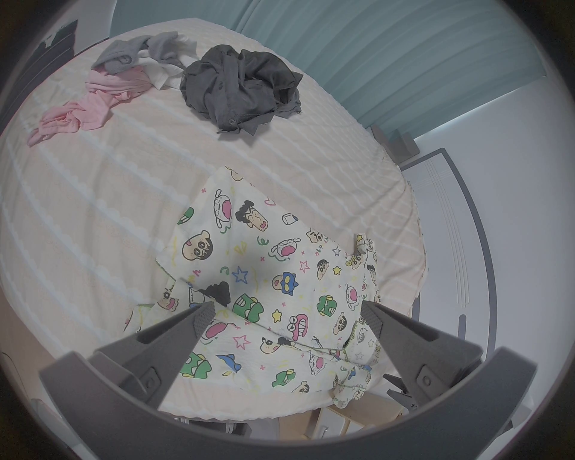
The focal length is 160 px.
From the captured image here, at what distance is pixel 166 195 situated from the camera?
20.1 centimetres

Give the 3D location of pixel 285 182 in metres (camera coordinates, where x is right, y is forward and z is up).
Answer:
(-0.003, 0.343, 0.108)

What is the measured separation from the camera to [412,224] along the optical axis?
579 millimetres

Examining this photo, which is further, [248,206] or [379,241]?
[379,241]

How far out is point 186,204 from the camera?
0.710 feet

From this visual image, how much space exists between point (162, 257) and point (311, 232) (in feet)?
0.883

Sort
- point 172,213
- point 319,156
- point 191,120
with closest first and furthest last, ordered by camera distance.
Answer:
1. point 172,213
2. point 191,120
3. point 319,156

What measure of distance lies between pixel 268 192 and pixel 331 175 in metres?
0.251

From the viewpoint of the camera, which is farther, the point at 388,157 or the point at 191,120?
the point at 388,157

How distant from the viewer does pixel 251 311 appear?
8.81 inches

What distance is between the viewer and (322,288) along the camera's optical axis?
0.324m

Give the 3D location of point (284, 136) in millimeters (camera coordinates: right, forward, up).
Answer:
(-8, 391, 261)

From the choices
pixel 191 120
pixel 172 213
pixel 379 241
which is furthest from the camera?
pixel 379 241

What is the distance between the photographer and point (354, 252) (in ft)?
1.359

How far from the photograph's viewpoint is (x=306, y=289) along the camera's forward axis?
296mm

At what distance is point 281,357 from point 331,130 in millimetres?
754

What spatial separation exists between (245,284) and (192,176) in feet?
0.655

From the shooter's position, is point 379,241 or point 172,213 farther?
point 379,241

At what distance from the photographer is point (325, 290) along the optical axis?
32.6 cm

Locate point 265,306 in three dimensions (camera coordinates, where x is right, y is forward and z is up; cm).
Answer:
(-3.5, 24.1, -12.6)

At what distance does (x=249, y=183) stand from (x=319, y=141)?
1.157 feet

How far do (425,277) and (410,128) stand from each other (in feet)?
4.438

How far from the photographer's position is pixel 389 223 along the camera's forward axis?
574 mm
